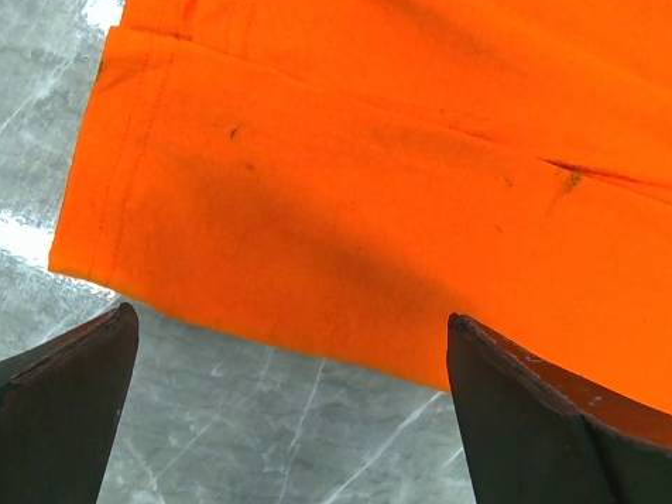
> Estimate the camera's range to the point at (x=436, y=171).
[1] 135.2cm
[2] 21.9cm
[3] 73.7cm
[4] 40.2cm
2
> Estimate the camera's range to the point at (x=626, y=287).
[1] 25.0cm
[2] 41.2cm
1
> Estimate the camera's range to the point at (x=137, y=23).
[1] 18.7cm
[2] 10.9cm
1
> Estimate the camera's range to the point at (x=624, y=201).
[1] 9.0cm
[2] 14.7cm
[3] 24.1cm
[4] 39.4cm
3
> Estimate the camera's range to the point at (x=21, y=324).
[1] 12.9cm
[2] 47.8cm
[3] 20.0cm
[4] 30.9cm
3
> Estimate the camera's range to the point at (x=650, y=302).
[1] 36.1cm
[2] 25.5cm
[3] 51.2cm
2
